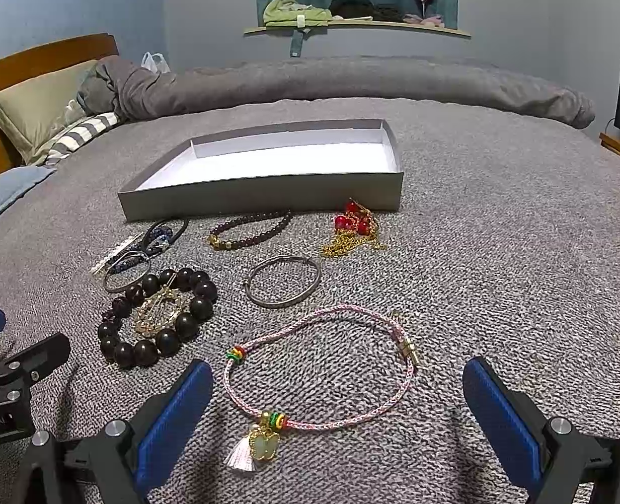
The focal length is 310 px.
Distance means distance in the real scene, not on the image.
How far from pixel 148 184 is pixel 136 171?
0.155 meters

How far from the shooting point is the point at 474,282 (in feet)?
0.560

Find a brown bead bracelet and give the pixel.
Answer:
[250, 230]

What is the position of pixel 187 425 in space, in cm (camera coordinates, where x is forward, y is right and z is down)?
(8.4, -4.2, 5.5)

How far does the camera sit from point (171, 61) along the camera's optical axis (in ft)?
6.462

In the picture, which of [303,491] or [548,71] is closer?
[303,491]

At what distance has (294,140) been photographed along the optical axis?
42.1 centimetres

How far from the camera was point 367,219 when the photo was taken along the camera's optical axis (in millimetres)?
246

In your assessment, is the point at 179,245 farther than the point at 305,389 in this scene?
Yes

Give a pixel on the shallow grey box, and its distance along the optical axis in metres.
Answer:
(262,195), 0.267 metres

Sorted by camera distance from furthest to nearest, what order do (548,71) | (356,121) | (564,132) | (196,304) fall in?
(548,71), (564,132), (356,121), (196,304)

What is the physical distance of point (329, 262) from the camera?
0.208 metres

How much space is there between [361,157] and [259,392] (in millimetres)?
311

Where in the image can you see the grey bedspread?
(539, 259)

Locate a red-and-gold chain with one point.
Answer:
(354, 236)

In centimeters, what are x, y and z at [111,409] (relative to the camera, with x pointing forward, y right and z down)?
(12.7, -11.1, 8.2)

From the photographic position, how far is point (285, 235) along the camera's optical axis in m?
0.241

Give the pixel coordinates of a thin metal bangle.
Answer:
[283, 281]

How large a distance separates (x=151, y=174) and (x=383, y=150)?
30.2cm

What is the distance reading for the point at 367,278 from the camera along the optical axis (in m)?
0.187

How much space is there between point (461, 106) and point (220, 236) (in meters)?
0.705

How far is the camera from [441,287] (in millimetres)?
171
